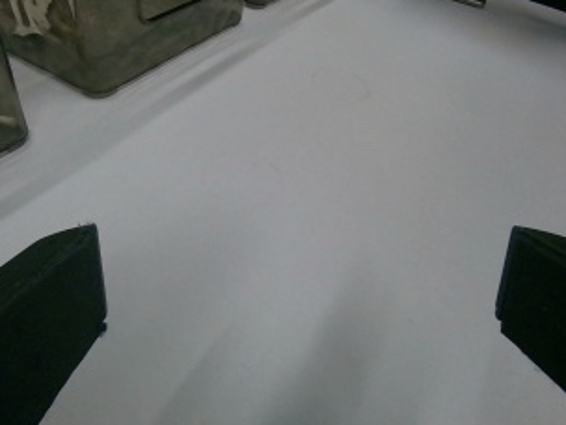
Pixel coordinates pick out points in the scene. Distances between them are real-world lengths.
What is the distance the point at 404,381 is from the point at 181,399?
7.8 centimetres

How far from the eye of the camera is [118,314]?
0.14 metres

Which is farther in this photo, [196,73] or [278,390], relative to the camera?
[196,73]

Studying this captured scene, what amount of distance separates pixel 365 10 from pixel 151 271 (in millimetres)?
333

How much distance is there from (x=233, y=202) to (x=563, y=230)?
0.17 meters

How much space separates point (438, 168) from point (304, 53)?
0.13m

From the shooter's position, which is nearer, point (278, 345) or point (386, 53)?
point (278, 345)

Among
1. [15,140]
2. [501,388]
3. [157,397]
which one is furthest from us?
[15,140]

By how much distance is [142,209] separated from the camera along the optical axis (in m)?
0.17

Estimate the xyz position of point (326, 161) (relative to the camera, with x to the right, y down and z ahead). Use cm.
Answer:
(2.3, -2.8, 21.9)

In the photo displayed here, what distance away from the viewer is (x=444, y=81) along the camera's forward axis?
12.21 inches

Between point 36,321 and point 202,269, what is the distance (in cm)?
9.9

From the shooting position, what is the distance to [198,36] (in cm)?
26.7

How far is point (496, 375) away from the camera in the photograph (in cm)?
15.4

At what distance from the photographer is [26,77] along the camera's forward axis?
0.22 meters

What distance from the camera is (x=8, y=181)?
170mm

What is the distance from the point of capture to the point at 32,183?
17.1 cm

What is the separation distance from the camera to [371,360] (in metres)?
0.15

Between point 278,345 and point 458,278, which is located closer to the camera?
point 278,345

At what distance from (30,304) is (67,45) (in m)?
0.18

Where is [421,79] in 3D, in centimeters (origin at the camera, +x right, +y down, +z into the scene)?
(10.3, -9.9, 30.5)

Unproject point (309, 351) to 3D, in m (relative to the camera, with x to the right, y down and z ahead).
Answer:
(0.009, 0.050, 0.146)

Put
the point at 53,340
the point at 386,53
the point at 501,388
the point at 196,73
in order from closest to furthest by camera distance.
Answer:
the point at 53,340
the point at 501,388
the point at 196,73
the point at 386,53
